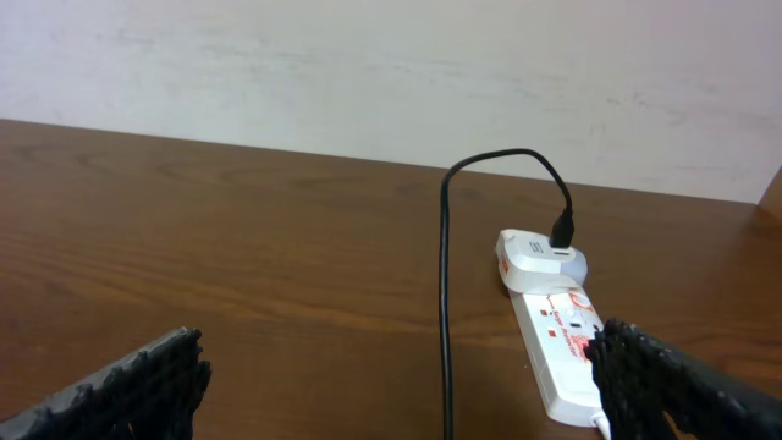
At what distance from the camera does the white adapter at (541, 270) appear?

33.1 centimeters

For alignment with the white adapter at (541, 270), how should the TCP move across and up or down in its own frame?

12.8 centimeters to the right / 10.6 centimeters down

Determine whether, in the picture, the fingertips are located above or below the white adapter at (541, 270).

below

